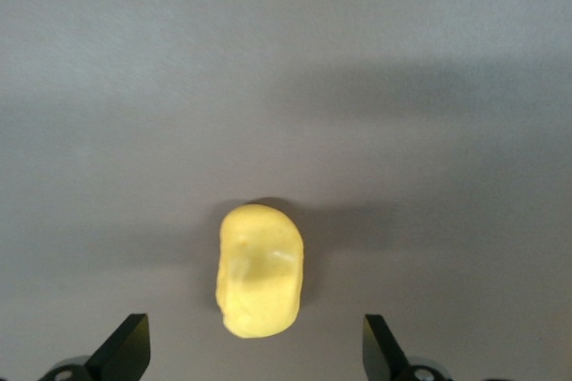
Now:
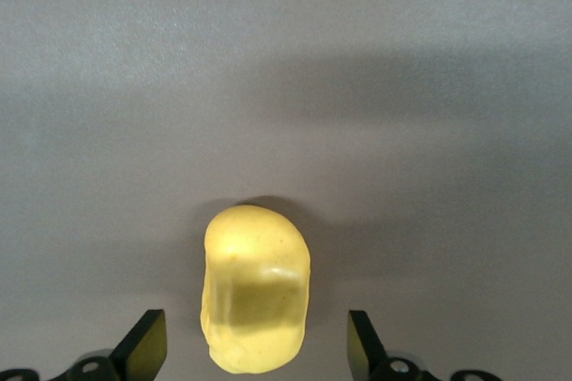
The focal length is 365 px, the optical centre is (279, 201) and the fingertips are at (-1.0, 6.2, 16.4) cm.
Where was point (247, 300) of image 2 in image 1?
[254, 277]
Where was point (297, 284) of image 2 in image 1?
[293, 264]
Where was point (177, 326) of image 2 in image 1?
[194, 298]
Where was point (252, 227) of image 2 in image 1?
[258, 221]
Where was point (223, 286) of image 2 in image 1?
[235, 267]
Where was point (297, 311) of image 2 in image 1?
[293, 285]
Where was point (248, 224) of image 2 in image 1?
[255, 219]
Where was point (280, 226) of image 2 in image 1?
[280, 220]
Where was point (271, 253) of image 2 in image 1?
[273, 241]
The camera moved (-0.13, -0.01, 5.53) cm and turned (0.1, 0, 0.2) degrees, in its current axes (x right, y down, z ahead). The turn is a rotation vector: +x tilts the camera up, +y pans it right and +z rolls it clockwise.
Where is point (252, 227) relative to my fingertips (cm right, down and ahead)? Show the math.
Same point in image 1: (258, 221)
Lens distortion: small
Without the rotation = (258, 221) rotated by (-0.1, 0, -0.2) degrees = (258, 222)
Shift in x = 258 - 252 = 6 px, too small to triangulate
Depth by eye: about 17.3 cm
Right of the camera = (x - centre x) * depth / focal length = (252 - 279) * 17.3 / 365 = -1.3 cm
Down from the camera = (y - centre y) * depth / focal length = (227 - 201) * 17.3 / 365 = 1.2 cm
From the fingertips = (right, down, depth) - fingertips = (-1.3, 1.2, 17.3) - (-1.0, 6.2, 16.4) = (-0.3, -5.0, 0.9) cm
Would closing now pinch that exact spot? no
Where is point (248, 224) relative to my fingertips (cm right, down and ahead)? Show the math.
Same point in image 1: (255, 219)
Lens distortion: small
Without the rotation = (255, 219) rotated by (-0.1, 0, -0.2) degrees = (255, 220)
Shift in x = 255 - 248 = 7 px, too small to triangulate
Depth by eye: about 17.4 cm
Right of the camera = (x - centre x) * depth / focal length = (248 - 279) * 17.4 / 365 = -1.5 cm
Down from the camera = (y - centre y) * depth / focal length = (224 - 201) * 17.4 / 365 = 1.1 cm
From the fingertips = (right, down, depth) - fingertips = (-1.5, 1.1, 17.4) - (-1.0, 6.2, 16.4) = (-0.5, -5.1, 1.0) cm
Would closing now pinch that exact spot? no
